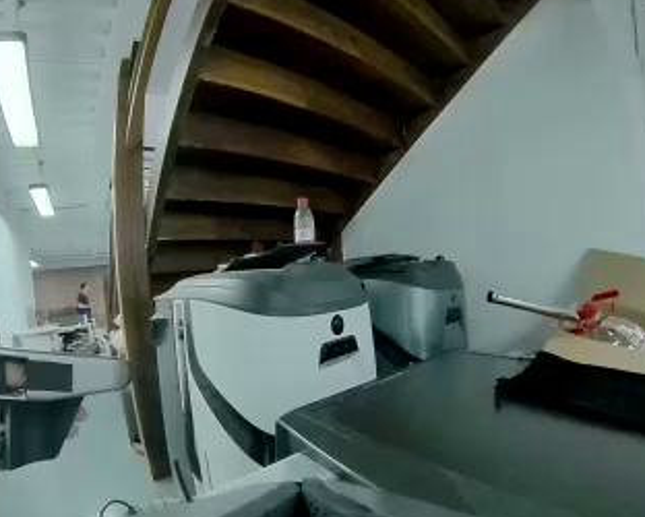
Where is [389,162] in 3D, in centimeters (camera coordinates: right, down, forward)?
(39.1, -56.9, 184.3)

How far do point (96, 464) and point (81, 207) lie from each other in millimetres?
3601

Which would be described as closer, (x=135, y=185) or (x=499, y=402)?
(x=499, y=402)

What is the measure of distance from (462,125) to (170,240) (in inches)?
64.14

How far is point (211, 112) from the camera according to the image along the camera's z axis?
1.26 m

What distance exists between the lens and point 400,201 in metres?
1.83

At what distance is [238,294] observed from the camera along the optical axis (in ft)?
2.29

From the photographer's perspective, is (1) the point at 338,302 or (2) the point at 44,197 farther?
(2) the point at 44,197

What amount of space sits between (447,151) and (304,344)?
138.6 centimetres

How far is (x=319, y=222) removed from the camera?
2.14m

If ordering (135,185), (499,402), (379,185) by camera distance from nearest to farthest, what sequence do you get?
1. (499,402)
2. (135,185)
3. (379,185)

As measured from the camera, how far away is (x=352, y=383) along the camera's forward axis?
2.633ft

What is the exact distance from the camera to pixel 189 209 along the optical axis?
1574 mm

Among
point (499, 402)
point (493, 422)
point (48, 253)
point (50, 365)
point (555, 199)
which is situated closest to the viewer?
point (50, 365)

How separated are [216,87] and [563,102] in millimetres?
1465

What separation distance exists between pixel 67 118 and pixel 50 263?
2.40 metres

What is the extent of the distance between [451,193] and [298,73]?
3.087 ft

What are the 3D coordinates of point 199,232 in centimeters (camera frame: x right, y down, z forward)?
(-65.8, -15.4, 164.0)

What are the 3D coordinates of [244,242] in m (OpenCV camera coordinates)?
(-0.464, -0.101, 1.874)

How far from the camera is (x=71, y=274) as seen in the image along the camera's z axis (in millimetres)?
3799

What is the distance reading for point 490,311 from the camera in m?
1.47

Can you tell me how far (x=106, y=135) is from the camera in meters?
2.55
